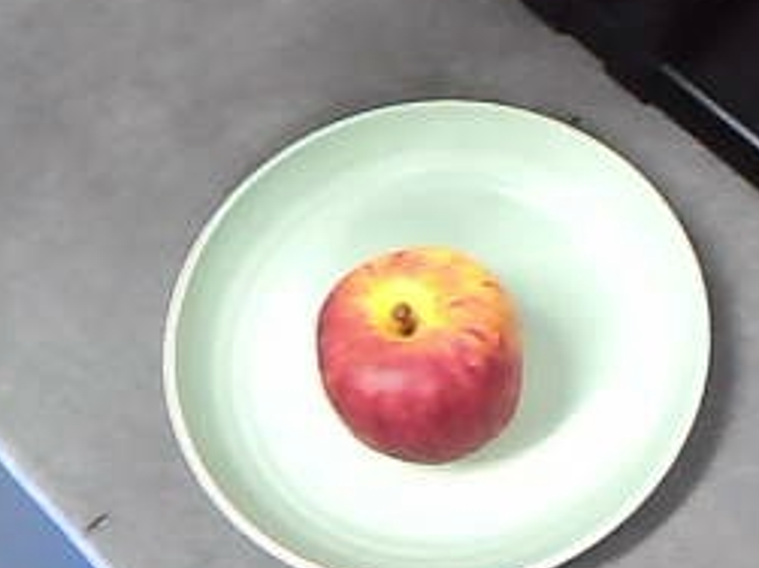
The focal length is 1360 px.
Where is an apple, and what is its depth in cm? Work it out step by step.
Position in the image: (418, 351)
Opposite edges: (418, 249), (418, 460)
Apparent span = 460 - 249 = 211 px
Actual span: about 7.3 cm
Depth = focal length * actual span / apparent span = 1360 * 7.3 / 211 = 47.1 cm
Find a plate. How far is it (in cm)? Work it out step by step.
Position in the image: (606, 361)
Opposite edges: (164, 348), (709, 348)
Apparent span = 709 - 164 = 545 px
Actual span: about 20.0 cm
Depth = focal length * actual span / apparent span = 1360 * 20.0 / 545 = 49.9 cm
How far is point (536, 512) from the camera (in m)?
0.486
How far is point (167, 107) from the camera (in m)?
0.572
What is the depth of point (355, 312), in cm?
45.8
